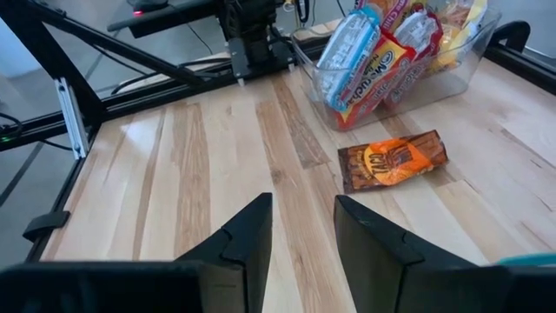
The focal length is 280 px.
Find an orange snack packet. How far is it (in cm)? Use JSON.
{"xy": [379, 164], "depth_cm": 35.7}
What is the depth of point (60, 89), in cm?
52.2
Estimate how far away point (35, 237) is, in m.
0.397
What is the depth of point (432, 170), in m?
0.340
